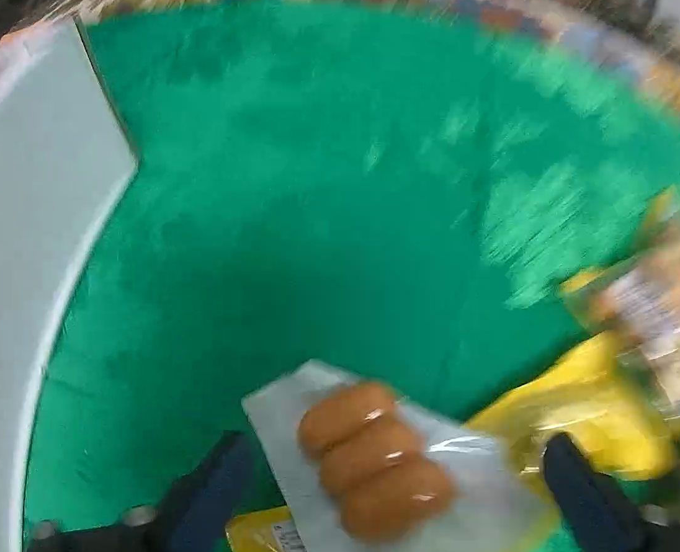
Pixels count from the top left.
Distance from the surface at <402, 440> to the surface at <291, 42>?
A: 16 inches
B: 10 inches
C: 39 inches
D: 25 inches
B

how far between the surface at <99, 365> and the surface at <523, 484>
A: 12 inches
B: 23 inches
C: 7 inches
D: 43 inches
C

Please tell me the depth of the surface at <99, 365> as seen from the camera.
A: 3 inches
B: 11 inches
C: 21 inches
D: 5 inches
D

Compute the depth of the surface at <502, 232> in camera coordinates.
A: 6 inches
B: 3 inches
A

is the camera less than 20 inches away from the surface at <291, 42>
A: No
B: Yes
B

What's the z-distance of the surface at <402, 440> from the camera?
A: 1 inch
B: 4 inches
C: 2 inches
B

